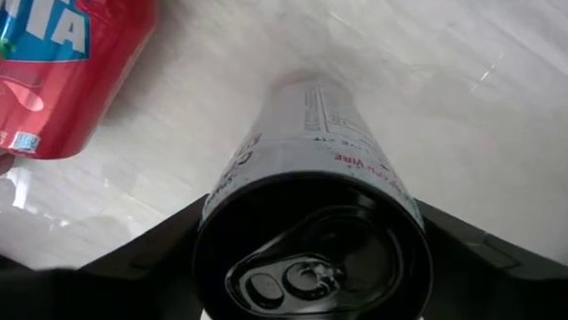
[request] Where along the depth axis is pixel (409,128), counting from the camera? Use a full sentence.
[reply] In this image, the depth of pixel (409,128) is roughly 224 mm.
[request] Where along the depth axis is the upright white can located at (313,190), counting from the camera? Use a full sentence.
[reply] In this image, the depth of the upright white can located at (313,190) is roughly 68 mm.
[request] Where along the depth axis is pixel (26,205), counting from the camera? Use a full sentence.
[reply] In this image, the depth of pixel (26,205) is roughly 270 mm.
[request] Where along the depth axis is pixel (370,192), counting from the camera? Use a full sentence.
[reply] In this image, the depth of pixel (370,192) is roughly 68 mm.
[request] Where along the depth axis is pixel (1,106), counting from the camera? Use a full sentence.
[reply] In this image, the depth of pixel (1,106) is roughly 162 mm.
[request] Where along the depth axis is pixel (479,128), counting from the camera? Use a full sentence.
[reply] In this image, the depth of pixel (479,128) is roughly 220 mm.
